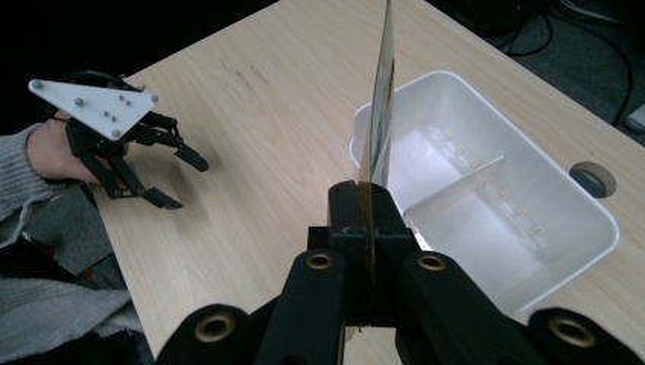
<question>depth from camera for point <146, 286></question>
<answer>Approx. 14.9 in</answer>
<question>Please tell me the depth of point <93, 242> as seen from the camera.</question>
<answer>Approx. 43.0 in</answer>
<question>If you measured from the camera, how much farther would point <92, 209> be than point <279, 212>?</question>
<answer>Approx. 29.2 in</answer>
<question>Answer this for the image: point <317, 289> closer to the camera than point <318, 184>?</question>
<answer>Yes</answer>
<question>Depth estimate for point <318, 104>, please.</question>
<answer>Approx. 18.8 in</answer>
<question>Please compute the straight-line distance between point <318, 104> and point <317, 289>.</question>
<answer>Approx. 17.2 in</answer>
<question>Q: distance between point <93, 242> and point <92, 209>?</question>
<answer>Approx. 5.1 in</answer>
